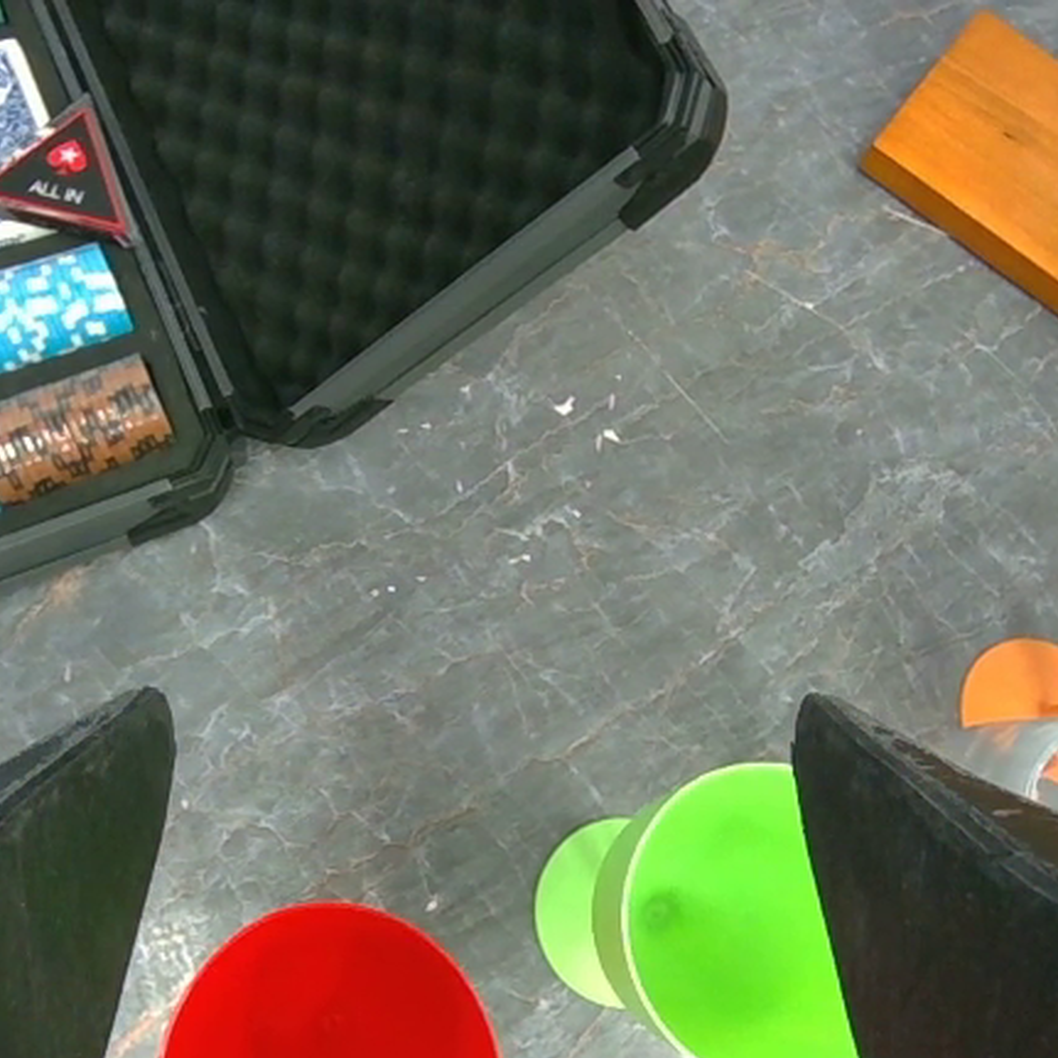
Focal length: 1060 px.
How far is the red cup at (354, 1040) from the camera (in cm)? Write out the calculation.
True span ≈ 8.0 cm
Edge pixels: (165, 1040), (494, 1040)
Span in pixels = 494 - 165 = 329 px
Depth = focal length × true span / span in pixels = 1060 × 8.0 / 329 = 25.8 cm
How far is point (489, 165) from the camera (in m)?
0.373
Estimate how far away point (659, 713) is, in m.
0.458
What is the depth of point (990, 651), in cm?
48.6
